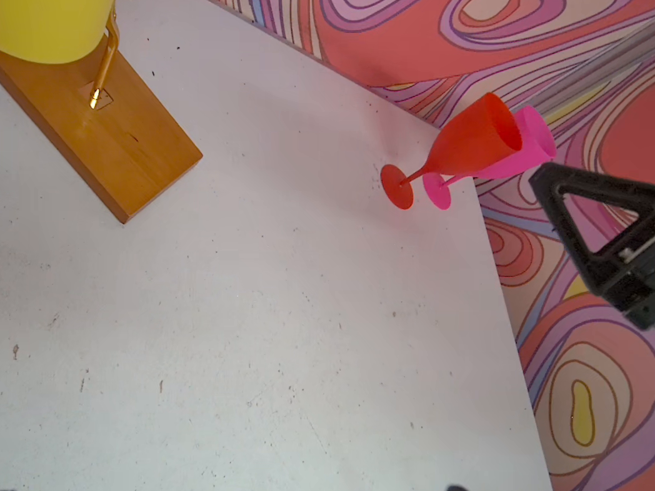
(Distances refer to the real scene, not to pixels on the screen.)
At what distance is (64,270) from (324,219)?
34.5 centimetres

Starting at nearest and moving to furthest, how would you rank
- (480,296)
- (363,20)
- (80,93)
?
(80,93) < (363,20) < (480,296)

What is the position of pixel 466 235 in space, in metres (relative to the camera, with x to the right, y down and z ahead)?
(0.233, -0.013, 0.841)

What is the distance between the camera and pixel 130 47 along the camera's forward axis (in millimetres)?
454

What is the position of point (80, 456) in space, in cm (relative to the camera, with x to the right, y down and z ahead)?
(-18.7, 15.2, 27.8)

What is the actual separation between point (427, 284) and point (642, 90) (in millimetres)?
475

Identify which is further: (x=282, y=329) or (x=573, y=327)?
(x=573, y=327)

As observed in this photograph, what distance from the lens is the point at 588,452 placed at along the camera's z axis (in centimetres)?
76.9

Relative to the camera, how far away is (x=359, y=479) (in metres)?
0.467

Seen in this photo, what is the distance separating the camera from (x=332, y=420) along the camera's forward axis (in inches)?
18.48

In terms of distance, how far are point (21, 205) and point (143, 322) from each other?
5.54 inches

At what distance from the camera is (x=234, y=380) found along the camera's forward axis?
39.9cm

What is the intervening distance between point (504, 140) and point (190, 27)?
0.445 m

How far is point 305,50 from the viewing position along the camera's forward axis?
2.412ft

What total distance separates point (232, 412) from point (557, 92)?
2.735ft

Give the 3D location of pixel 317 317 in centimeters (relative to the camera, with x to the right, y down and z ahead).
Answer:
(-1.6, 8.1, 51.0)

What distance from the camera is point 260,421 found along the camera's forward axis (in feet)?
1.322

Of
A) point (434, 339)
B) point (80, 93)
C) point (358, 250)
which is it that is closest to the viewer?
point (80, 93)

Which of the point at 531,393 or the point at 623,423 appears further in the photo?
the point at 531,393

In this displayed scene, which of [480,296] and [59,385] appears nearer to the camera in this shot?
[59,385]

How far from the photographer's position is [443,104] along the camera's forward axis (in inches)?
35.99

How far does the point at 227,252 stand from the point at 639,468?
68.5 centimetres

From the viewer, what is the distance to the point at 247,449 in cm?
38.2
